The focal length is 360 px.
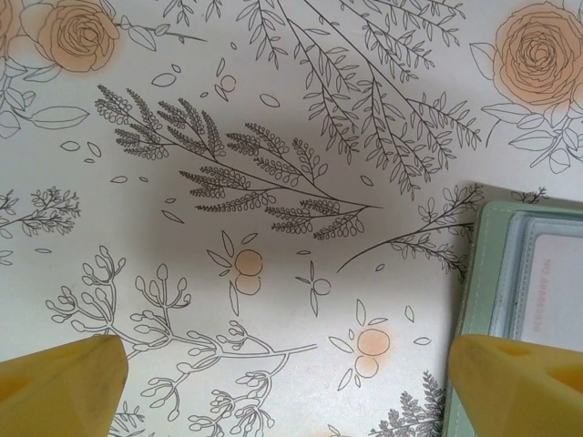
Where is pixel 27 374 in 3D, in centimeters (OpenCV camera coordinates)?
(-5.0, 2.9, 6.6)

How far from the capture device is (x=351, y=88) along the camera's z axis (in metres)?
0.134

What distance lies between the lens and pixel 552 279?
0.462ft

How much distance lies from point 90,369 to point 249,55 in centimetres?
11.2

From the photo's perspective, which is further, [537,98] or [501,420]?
[537,98]

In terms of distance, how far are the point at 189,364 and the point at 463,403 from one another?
3.77 inches

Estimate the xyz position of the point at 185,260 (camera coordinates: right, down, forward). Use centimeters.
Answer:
(-4.1, 1.6, 13.4)

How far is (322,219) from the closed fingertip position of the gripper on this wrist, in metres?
0.055

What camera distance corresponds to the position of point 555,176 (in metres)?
0.139

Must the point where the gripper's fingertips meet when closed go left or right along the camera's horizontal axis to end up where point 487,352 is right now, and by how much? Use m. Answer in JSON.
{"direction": "right", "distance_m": 0.044}

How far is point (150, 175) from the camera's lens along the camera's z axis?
13.2 centimetres

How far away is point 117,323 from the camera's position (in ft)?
0.441

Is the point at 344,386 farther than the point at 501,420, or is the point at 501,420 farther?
the point at 344,386

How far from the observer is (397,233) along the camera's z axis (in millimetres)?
137

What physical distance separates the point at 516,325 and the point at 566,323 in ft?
0.069

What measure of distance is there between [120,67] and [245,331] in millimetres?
110

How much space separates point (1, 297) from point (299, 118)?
131 mm

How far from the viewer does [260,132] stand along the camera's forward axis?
133mm

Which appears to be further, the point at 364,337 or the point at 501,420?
the point at 364,337

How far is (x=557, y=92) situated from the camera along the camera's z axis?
0.138m

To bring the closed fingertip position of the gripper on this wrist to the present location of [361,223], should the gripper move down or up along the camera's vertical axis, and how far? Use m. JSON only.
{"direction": "up", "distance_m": 0.033}

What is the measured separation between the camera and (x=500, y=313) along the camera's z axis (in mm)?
141

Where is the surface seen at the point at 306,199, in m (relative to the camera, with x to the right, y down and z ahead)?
(0.005, -0.007, 0.135)

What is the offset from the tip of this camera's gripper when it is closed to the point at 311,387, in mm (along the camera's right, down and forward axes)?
(5, 32, 45)

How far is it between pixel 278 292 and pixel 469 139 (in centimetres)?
9.5
